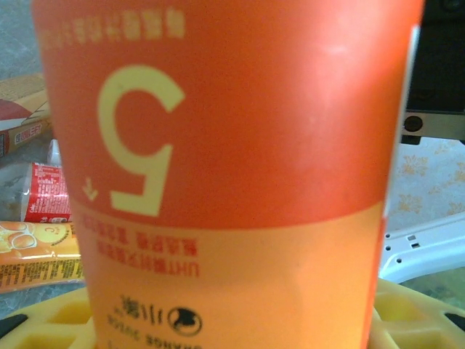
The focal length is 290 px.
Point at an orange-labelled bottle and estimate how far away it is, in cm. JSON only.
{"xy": [225, 129], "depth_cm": 4.2}
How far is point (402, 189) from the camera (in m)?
0.61
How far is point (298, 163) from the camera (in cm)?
4.4
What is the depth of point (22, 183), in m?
0.27
